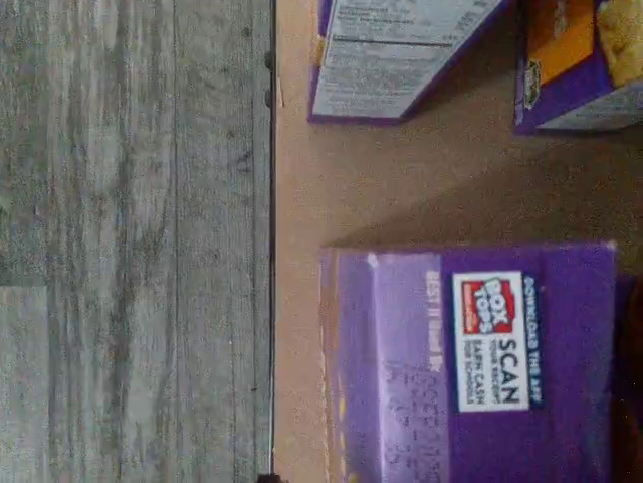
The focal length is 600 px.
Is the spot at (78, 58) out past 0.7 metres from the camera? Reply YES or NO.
NO
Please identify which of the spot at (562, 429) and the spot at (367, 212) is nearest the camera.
The spot at (562, 429) is closer to the camera.
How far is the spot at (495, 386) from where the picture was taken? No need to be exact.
Roughly 0.11 metres.
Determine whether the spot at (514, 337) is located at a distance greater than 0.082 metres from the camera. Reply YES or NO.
YES
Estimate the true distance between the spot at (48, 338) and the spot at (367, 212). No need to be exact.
~0.21 metres
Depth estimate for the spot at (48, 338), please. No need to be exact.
Its depth is about 0.37 metres.
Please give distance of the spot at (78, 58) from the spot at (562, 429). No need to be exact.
~0.35 metres
